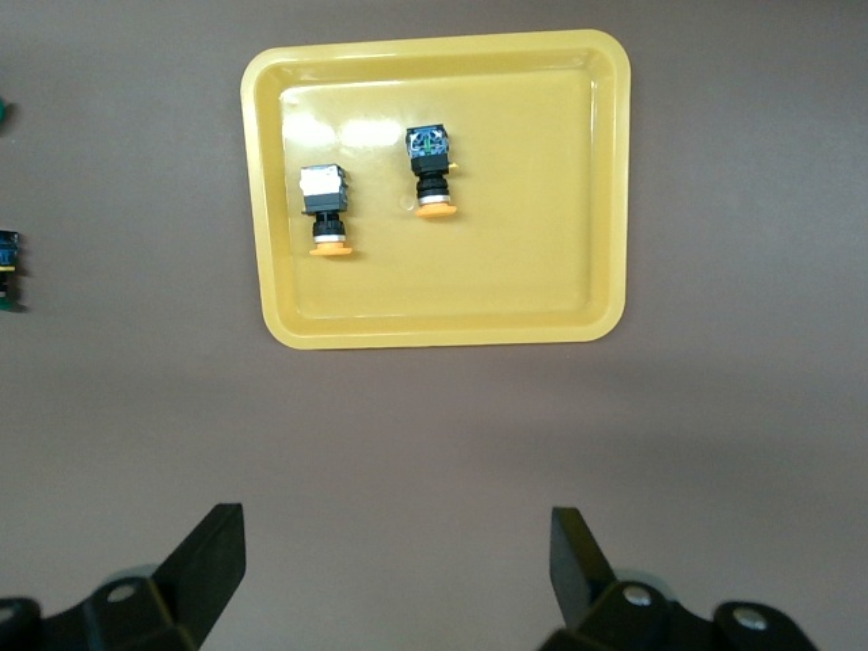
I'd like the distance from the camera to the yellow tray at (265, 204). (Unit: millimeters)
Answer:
475
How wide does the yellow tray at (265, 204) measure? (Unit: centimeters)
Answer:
33.8
